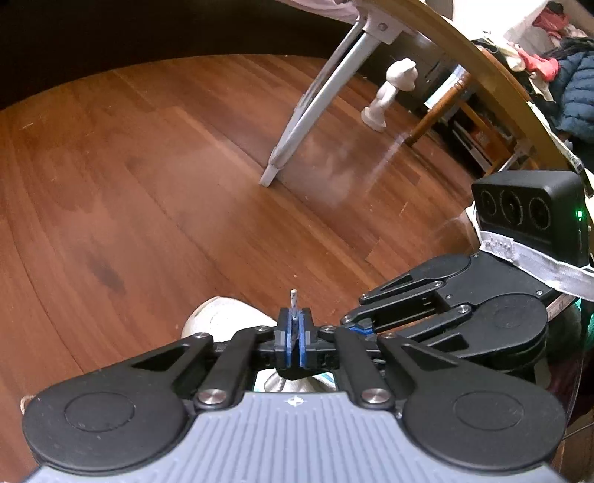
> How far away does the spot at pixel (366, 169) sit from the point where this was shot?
0.577 m
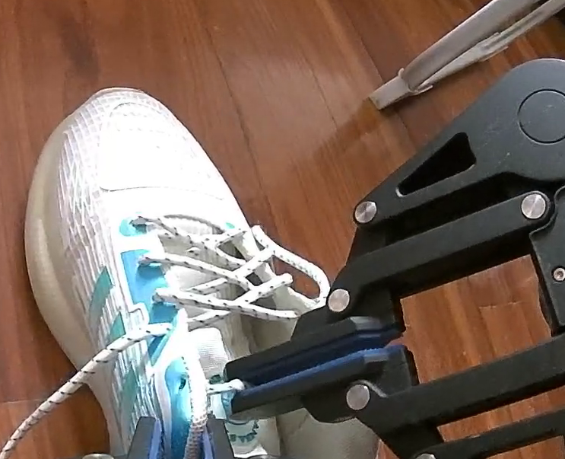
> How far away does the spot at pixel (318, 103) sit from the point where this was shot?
0.431 m
